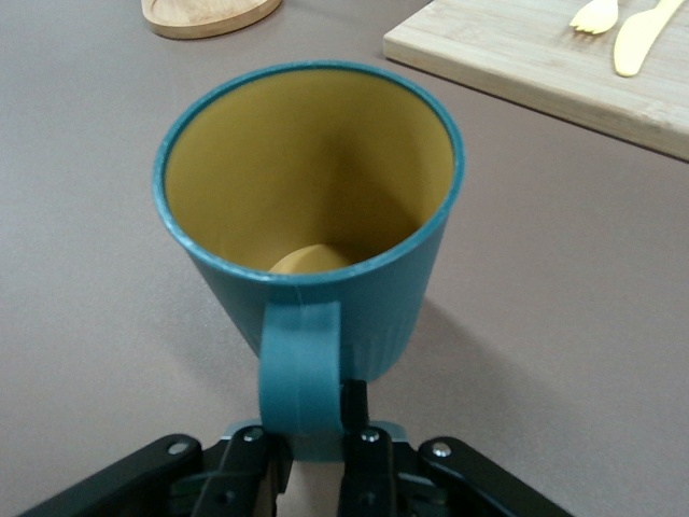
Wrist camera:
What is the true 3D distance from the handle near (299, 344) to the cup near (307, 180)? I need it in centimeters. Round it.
Taking depth into account, the handle near (299, 344) and the cup near (307, 180) are 9 centimeters apart.
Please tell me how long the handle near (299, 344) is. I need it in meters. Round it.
Lengthwise, the handle near (299, 344) comes in at around 0.03 meters.
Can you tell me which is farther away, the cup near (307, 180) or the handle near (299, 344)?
Comparing the handle near (299, 344) and the cup near (307, 180), the more distant object is the cup.
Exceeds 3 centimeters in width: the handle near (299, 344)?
Nope.
